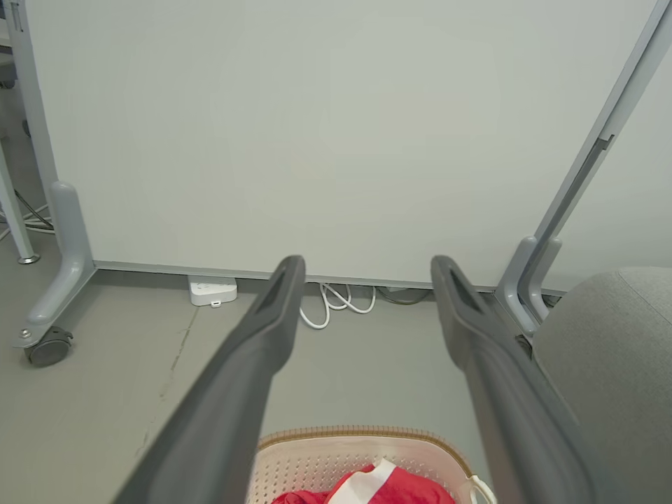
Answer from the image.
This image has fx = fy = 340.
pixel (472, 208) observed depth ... 71.1 cm
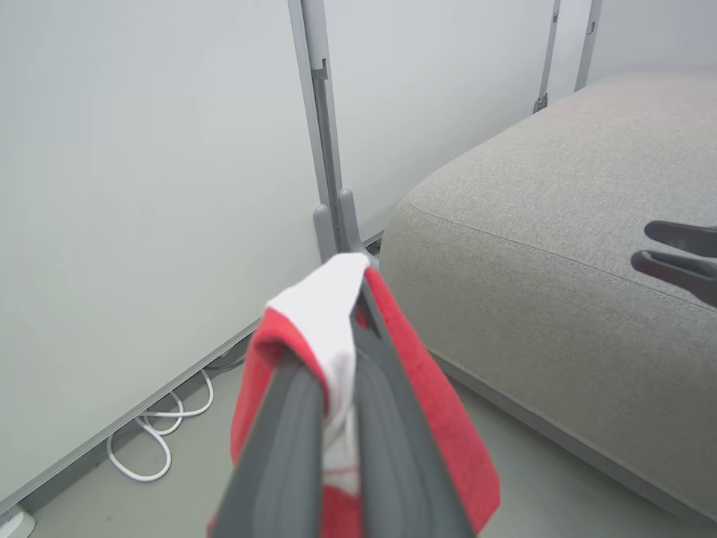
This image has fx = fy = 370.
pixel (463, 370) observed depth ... 54.3 cm
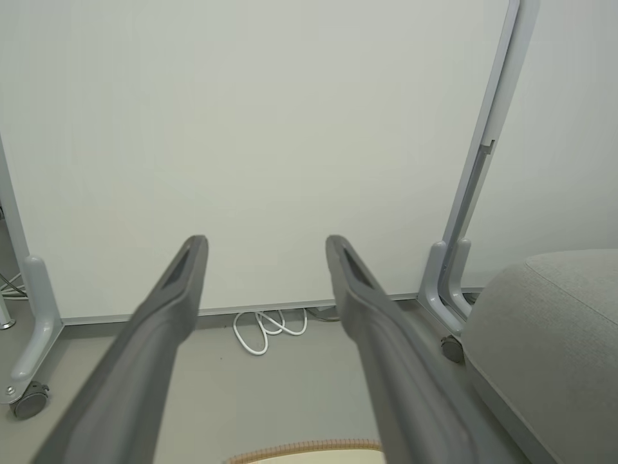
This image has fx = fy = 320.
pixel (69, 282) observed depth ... 63.0 cm
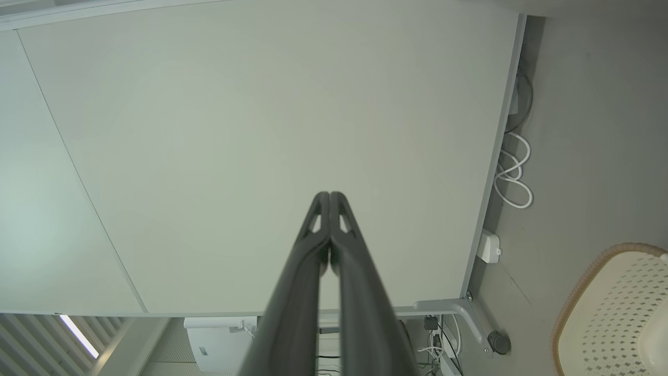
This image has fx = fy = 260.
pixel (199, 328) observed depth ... 103.3 cm
